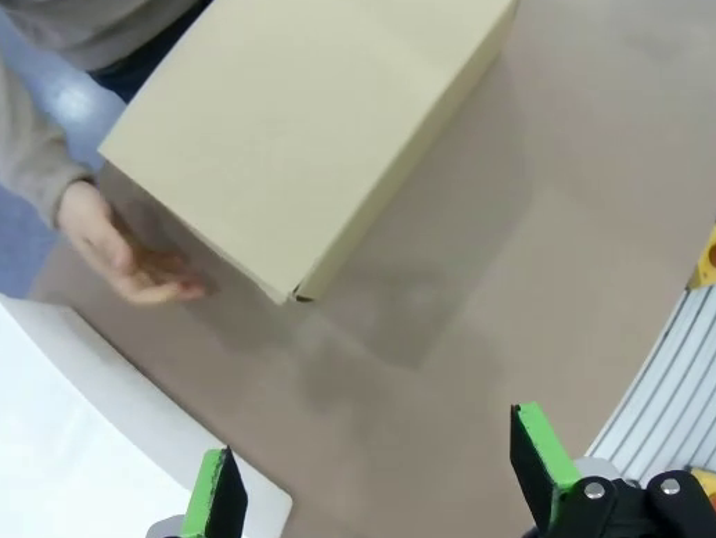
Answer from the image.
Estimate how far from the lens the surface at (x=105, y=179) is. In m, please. 0.502 meters from the camera.
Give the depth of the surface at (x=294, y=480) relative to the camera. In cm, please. I'd estimate 46.6 centimeters.
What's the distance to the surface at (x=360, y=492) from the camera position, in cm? I'd say 46.1 centimeters.
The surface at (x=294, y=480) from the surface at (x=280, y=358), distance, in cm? Best guess: 12.5 centimeters.
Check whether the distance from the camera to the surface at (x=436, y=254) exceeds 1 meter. No
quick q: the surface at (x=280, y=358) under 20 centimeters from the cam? No
